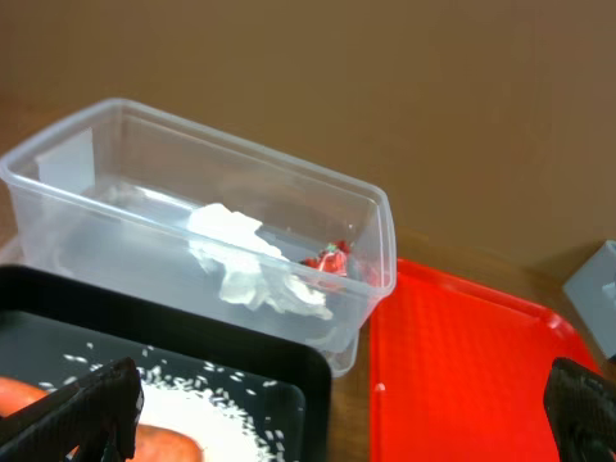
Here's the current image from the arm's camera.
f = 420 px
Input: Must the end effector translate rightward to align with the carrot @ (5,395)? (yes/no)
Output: no
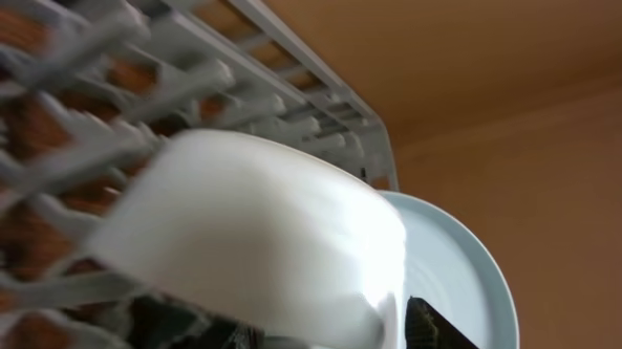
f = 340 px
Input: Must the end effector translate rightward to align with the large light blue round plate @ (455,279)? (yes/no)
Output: yes
